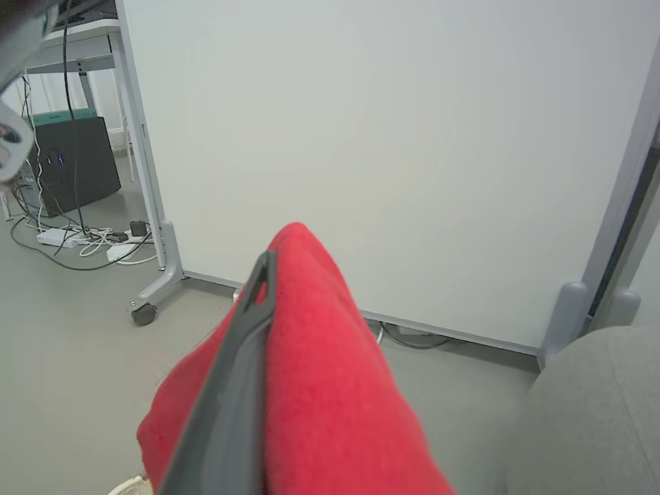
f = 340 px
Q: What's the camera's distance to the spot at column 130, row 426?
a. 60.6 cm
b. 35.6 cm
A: a
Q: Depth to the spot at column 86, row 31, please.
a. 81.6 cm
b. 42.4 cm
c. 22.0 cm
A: a
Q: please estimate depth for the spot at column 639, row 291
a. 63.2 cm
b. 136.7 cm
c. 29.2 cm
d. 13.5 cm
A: a
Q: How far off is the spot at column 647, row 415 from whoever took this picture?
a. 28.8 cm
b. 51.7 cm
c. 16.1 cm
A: a
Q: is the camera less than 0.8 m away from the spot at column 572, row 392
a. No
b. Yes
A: b
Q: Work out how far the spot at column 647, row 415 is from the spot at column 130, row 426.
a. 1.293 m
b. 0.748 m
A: b
